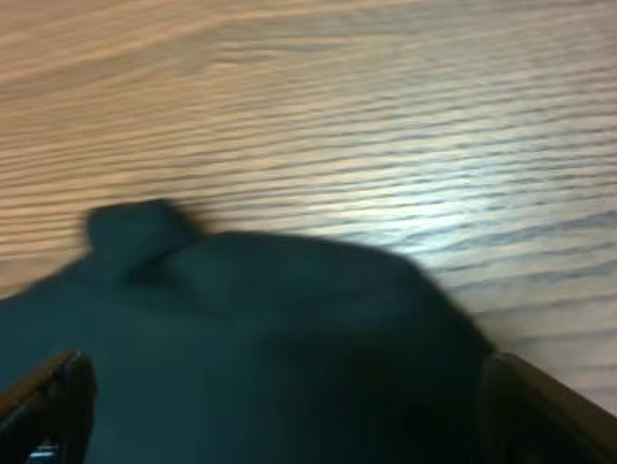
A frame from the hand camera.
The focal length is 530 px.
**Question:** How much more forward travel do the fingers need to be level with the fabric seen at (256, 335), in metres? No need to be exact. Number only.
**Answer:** 0.09

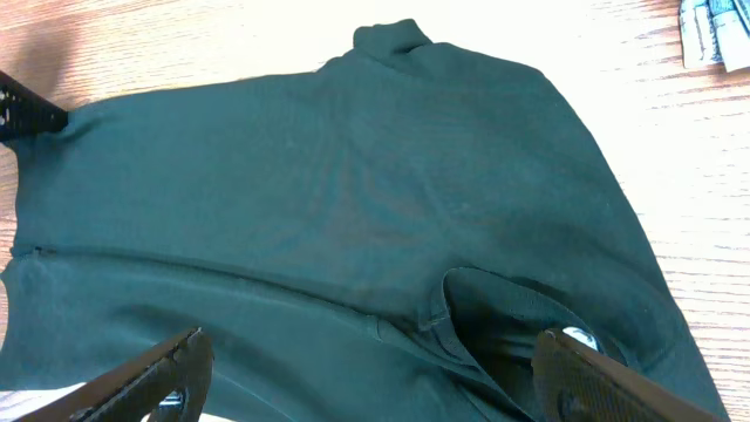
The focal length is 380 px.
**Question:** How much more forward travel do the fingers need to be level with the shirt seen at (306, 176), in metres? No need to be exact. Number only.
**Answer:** 0.22

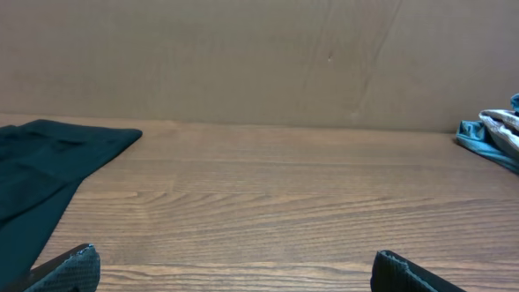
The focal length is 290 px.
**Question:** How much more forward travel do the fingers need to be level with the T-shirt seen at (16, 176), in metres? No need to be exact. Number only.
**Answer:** 0.25

